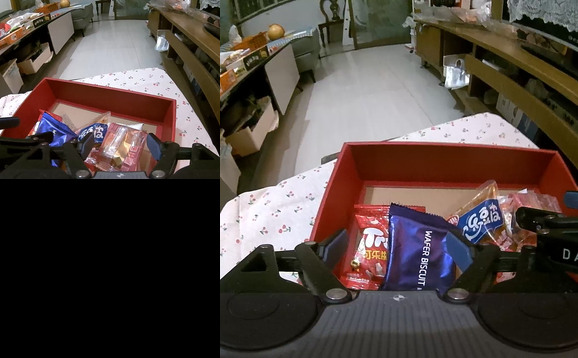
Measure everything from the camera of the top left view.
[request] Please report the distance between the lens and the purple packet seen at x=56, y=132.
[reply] Measured from the camera, the purple packet seen at x=56, y=132 is 19.7 cm away.
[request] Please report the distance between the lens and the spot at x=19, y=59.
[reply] Measured from the camera, the spot at x=19, y=59 is 67.6 cm away.
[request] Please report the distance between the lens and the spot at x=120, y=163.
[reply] Measured from the camera, the spot at x=120, y=163 is 13.1 cm away.
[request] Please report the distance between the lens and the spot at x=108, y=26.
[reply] Measured from the camera, the spot at x=108, y=26 is 183.1 cm away.
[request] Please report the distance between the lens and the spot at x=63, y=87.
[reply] Measured from the camera, the spot at x=63, y=87 is 27.5 cm away.
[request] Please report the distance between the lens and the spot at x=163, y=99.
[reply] Measured from the camera, the spot at x=163, y=99 is 20.2 cm away.
